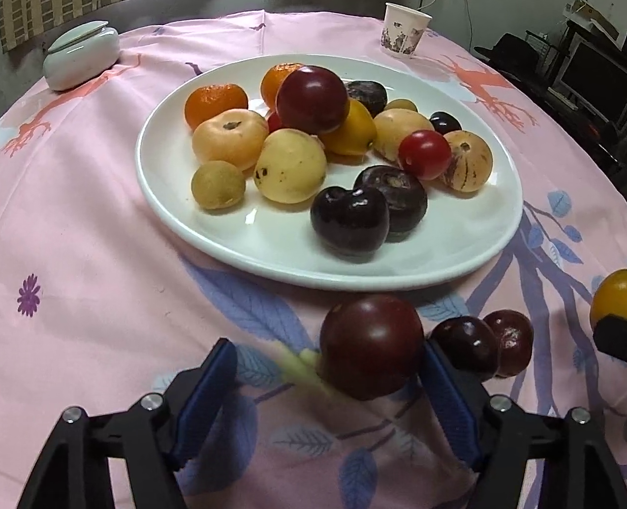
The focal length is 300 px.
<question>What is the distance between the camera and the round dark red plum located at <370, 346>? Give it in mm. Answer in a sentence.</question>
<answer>The z-distance from the camera to the round dark red plum located at <370, 346> is 96 mm.</answer>
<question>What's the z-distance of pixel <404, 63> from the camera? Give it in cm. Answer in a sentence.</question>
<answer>Pixel <404, 63> appears at a camera distance of 35.7 cm.</answer>
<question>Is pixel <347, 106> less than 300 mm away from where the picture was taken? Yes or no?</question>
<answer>yes</answer>
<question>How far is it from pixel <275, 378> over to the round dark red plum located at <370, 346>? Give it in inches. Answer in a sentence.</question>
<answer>A straight line from pixel <275, 378> to the round dark red plum located at <370, 346> would be 1.7 in long.</answer>
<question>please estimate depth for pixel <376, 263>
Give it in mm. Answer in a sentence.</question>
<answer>The estimated depth of pixel <376, 263> from the camera is 146 mm.</answer>
